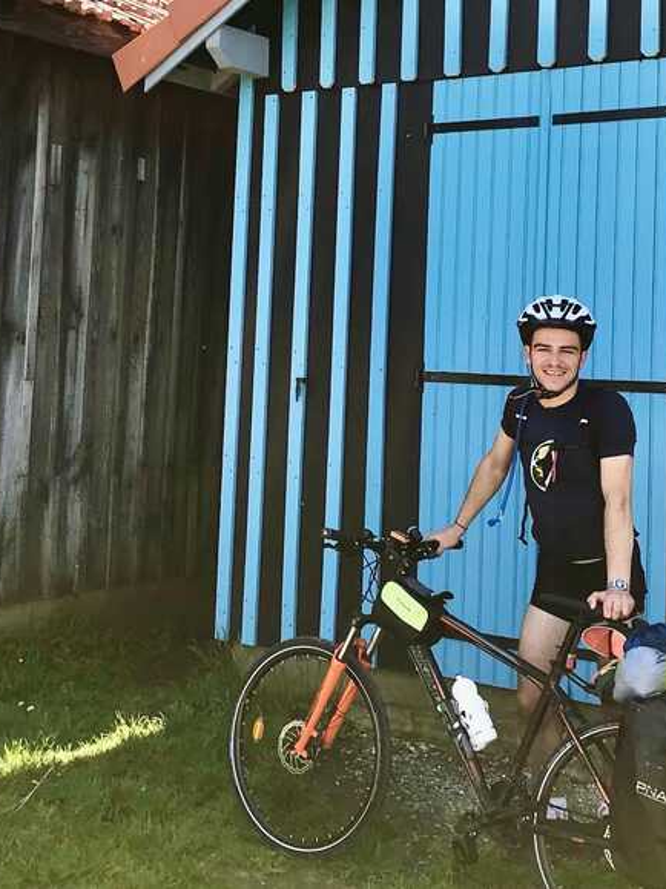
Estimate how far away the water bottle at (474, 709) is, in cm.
401.6
